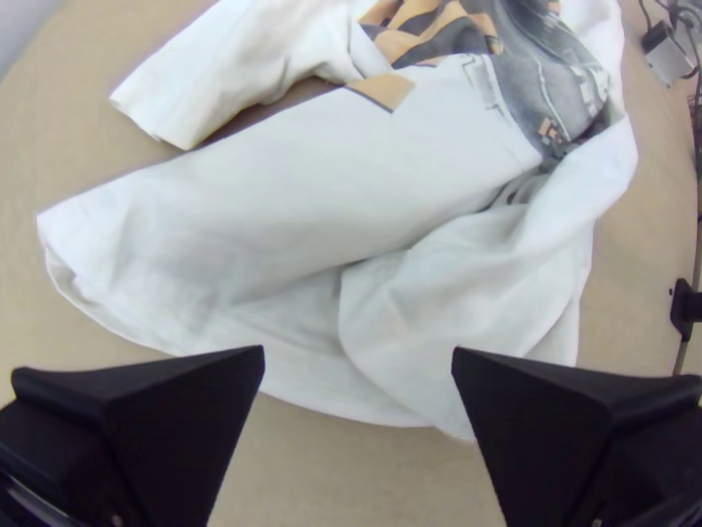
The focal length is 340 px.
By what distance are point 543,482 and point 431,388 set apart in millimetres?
85

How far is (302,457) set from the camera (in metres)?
0.16

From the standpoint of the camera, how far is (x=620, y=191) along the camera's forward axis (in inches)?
4.94

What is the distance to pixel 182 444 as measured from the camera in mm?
60

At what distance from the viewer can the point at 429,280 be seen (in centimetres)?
13.1

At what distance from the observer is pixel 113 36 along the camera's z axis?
18.9 centimetres

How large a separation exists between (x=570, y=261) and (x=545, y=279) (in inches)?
0.84

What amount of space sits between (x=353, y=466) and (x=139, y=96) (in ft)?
0.86

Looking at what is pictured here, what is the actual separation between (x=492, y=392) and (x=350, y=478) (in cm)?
12.8

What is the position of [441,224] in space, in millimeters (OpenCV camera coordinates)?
(42, -18, 151)

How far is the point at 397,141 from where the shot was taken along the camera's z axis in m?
0.14

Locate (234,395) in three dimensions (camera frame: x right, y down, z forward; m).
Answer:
(-0.034, 0.038, 0.088)

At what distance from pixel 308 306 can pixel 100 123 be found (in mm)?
202

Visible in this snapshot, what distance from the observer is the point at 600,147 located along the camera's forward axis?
128 millimetres

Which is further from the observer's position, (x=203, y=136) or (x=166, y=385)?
(x=203, y=136)

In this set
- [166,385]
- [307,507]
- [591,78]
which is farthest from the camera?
[307,507]

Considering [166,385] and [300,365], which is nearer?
[166,385]

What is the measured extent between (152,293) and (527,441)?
0.18 m

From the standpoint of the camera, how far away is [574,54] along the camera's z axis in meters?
0.16

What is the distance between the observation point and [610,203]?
12.8cm

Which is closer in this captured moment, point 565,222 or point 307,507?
point 565,222

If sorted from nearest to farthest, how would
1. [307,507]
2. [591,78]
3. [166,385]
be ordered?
1. [166,385]
2. [591,78]
3. [307,507]

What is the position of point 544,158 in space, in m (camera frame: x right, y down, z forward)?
(0.093, -0.051, 0.138)
